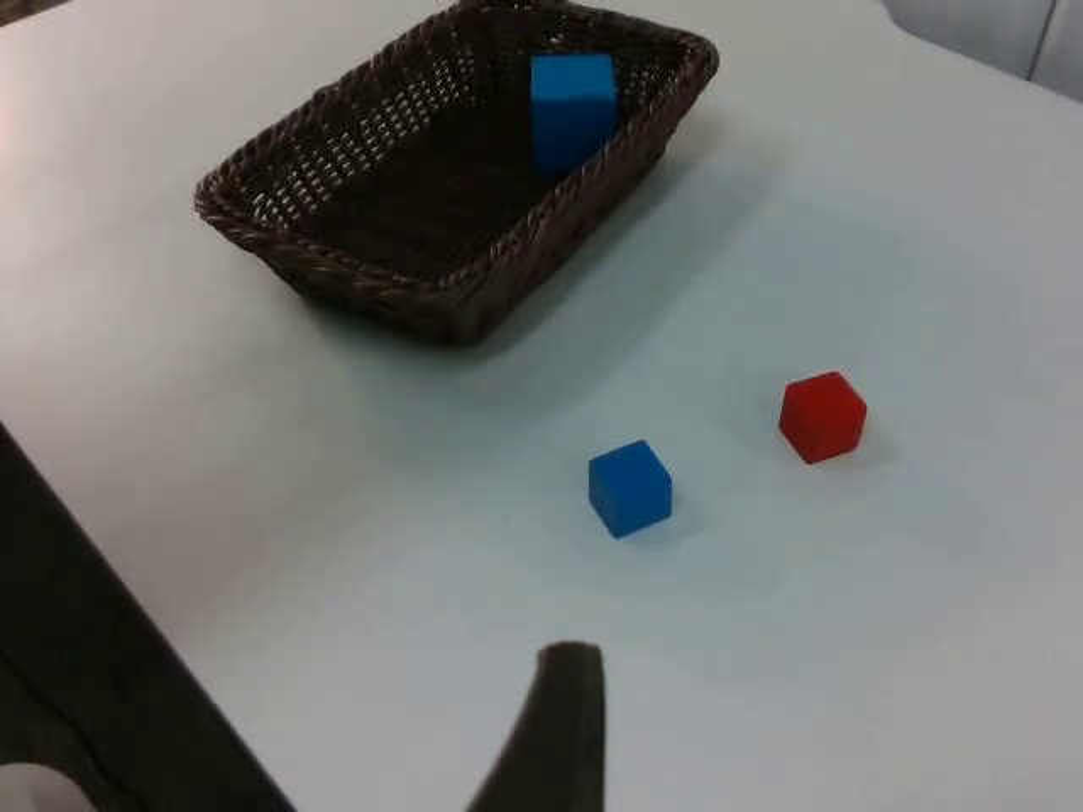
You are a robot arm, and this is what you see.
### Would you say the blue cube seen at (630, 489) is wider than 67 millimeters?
No

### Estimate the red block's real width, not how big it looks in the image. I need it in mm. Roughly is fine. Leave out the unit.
42

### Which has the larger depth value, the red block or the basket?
basket

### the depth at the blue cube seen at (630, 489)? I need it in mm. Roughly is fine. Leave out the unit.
460

